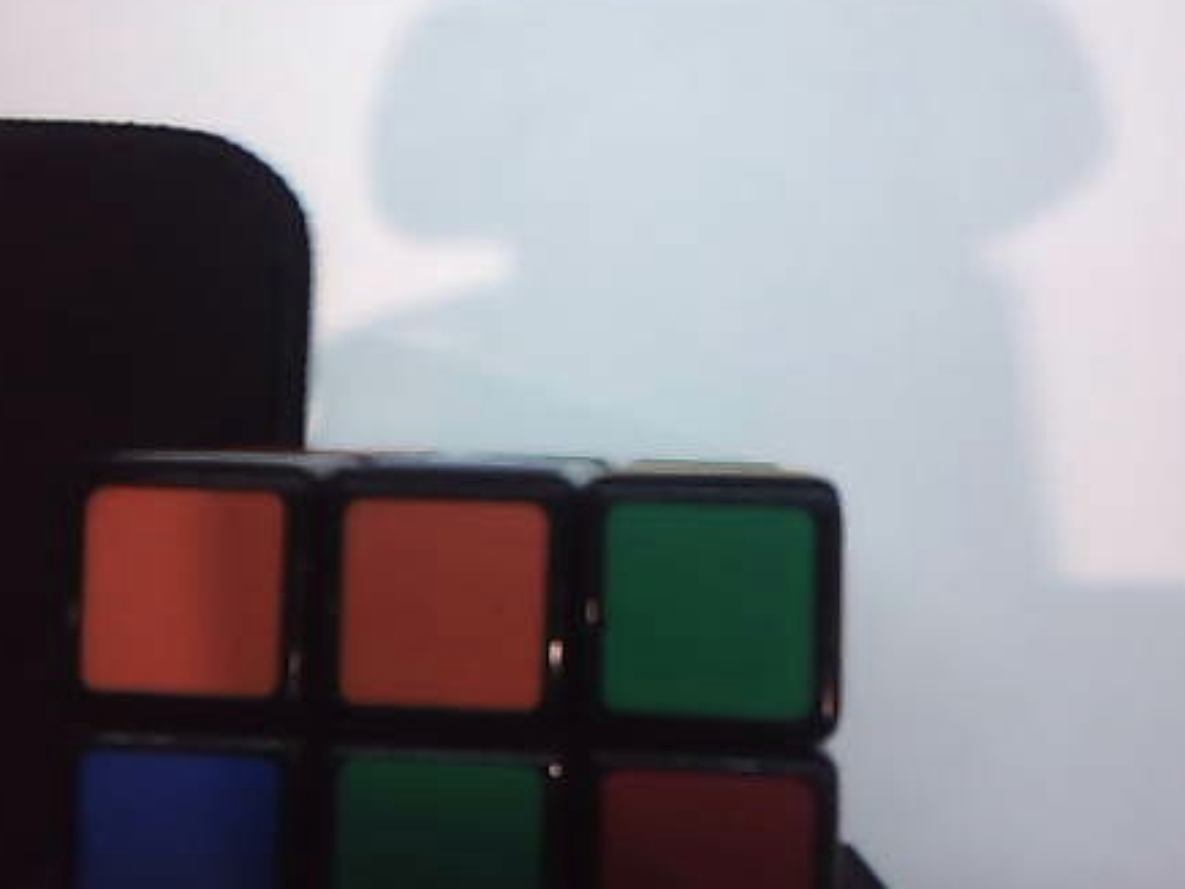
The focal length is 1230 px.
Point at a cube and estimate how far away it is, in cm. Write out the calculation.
Location: (452, 746)
Edge pixels: (77, 761), (830, 761)
Size in the image = 830 - 77 = 753 px
True size ~ 5.5 cm
Depth = focal length * true size / size in the image = 1230 * 5.5 / 753 = 9.0 cm
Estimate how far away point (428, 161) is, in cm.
15.0
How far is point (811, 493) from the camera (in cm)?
9.0
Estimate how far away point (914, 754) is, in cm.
14.6
